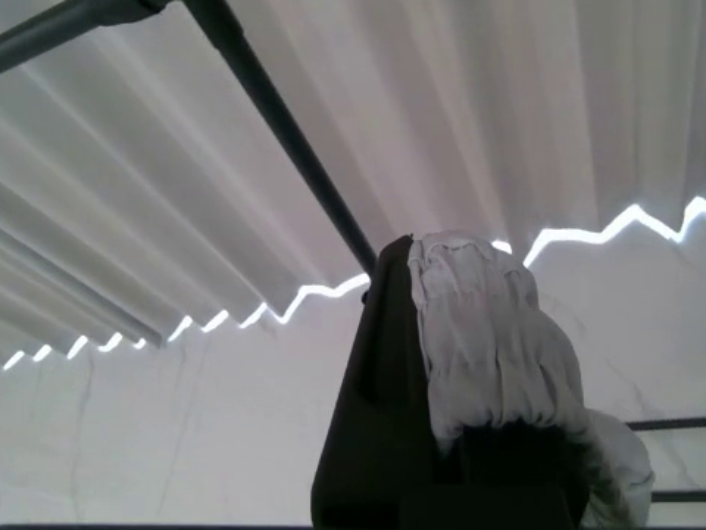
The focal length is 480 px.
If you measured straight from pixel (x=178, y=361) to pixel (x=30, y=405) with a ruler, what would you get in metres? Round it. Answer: 0.7 meters
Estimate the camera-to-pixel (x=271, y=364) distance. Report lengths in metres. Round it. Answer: 1.6 meters
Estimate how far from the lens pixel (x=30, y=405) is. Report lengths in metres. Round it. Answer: 2.0 meters
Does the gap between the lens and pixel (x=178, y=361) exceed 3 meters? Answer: No
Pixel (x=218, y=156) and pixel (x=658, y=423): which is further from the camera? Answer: Pixel (x=218, y=156)
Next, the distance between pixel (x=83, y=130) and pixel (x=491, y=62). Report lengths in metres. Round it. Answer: 1.0 meters
